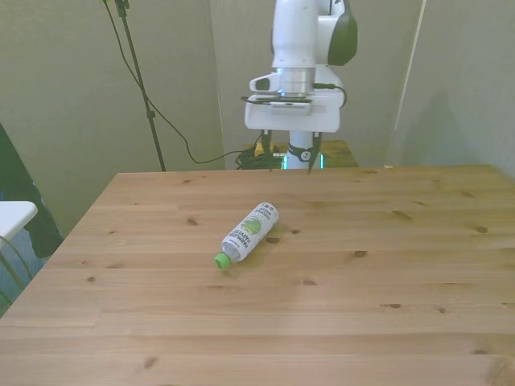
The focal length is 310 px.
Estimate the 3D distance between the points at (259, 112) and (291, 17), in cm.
18.7
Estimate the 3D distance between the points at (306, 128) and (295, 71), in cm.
11.7
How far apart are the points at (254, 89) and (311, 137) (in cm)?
15.4
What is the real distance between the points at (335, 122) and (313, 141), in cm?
6.2
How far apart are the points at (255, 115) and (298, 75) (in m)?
0.123
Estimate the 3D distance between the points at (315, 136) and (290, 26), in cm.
21.5
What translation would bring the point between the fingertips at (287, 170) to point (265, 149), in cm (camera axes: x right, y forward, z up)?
-5.0, -2.0, 4.7
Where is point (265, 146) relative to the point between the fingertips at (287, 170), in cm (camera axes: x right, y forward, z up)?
-5.0, -2.3, 5.2
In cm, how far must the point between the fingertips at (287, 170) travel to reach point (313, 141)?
9.1
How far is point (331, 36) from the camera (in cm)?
63.6
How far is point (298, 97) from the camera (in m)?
0.630
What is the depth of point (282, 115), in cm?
65.7
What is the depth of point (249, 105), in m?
0.659
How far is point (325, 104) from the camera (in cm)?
63.2
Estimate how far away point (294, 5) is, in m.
0.557
